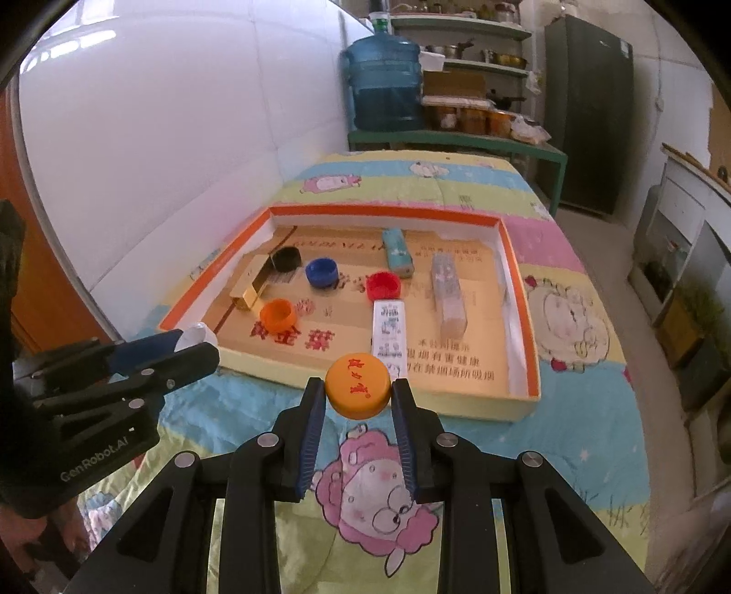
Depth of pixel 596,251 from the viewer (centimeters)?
approximately 115.4 cm
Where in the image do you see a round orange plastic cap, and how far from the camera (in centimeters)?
357,385, 11.7 cm
